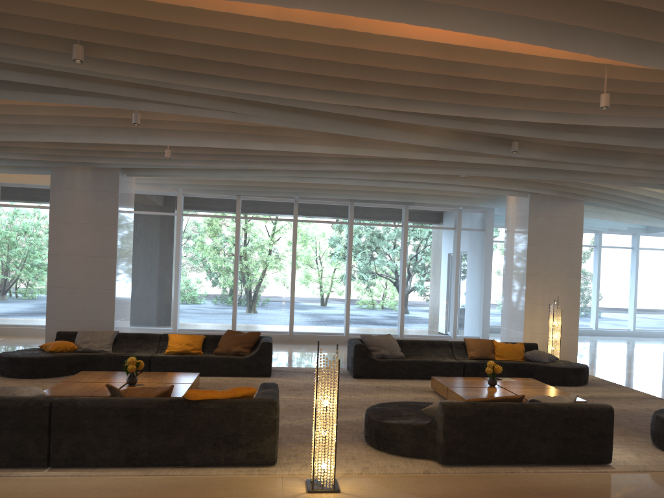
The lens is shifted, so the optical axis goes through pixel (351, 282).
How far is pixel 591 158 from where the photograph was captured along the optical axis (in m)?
8.44

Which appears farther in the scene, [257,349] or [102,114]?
[257,349]

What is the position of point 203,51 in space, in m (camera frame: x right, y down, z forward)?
(-1.37, -2.14, 5.32)

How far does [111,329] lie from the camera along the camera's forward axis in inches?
438

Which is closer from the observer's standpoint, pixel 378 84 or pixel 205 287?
pixel 378 84

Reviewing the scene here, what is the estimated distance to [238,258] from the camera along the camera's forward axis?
13823 mm

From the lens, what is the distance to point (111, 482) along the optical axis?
455cm

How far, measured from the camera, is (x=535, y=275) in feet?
40.3

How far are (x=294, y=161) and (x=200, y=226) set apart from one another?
5028mm

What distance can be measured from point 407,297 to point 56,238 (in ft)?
26.4

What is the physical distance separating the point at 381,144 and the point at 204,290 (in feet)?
23.4

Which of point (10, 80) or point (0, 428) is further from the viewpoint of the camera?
point (10, 80)

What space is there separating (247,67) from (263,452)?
3633 millimetres

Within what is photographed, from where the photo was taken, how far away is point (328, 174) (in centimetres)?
1064

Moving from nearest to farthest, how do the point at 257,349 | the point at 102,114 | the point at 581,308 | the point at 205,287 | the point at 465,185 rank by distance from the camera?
the point at 102,114 → the point at 257,349 → the point at 465,185 → the point at 205,287 → the point at 581,308

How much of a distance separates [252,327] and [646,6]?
1147 centimetres

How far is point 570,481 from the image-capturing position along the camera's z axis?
16.4ft

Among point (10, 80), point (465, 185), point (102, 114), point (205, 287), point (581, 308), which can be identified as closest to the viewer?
point (10, 80)

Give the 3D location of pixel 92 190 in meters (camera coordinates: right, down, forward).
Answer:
(-4.98, -1.76, 11.03)

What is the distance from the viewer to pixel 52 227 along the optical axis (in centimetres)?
1095

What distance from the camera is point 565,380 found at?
948 centimetres

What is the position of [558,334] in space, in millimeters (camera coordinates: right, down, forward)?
(4024, 1014, 11194)

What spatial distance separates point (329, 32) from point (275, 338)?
957cm
